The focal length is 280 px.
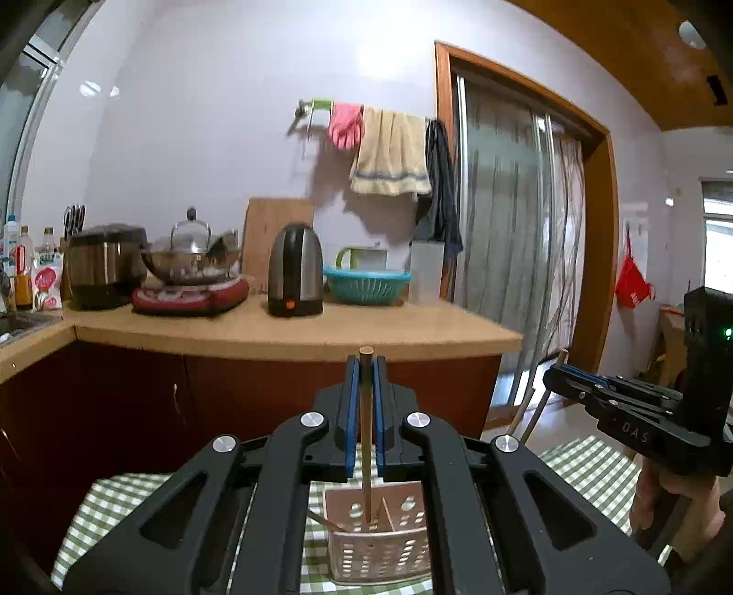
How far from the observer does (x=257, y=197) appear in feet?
3.122

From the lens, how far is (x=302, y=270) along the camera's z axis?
2.145ft

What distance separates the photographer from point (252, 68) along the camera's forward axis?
0.850m

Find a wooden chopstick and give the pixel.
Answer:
(366, 457)

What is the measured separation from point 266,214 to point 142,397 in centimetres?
73.6

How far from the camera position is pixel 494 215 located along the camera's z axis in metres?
1.459

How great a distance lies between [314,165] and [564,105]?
164.7cm

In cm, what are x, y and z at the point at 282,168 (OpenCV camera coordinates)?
(-31.7, -48.6, 96.9)

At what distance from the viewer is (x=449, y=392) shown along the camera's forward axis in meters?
0.613

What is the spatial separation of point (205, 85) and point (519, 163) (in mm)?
1756

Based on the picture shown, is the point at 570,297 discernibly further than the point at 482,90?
Yes

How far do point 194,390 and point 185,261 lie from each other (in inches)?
12.74

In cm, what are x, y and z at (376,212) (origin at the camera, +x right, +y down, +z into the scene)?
(4.1, -32.2, 106.6)

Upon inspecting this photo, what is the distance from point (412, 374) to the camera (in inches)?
22.84

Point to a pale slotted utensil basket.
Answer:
[380,549]

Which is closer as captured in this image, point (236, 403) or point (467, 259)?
point (236, 403)

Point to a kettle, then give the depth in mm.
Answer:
[295,270], 642 mm

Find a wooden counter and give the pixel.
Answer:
(284, 330)

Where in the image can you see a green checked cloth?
[591, 471]

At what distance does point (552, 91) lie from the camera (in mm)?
1107

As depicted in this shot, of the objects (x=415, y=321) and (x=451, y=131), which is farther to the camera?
(x=451, y=131)

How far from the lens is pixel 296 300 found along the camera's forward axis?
656mm
